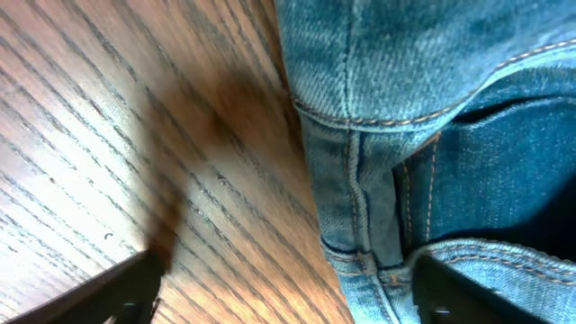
The distance from the camera to the waistband seen at (378,256) is 8.8 centimeters.
The distance between the lens and the spot at pixel (414,281) is 9.5 centimeters.
Looking through the camera, the spot at pixel (498,300) is about 6.4 centimeters away.
The spot at pixel (151,111) has a depth from the camera of 7.4 centimeters.
The image puts the spot at pixel (38,122) at a depth of 7.3 centimeters.
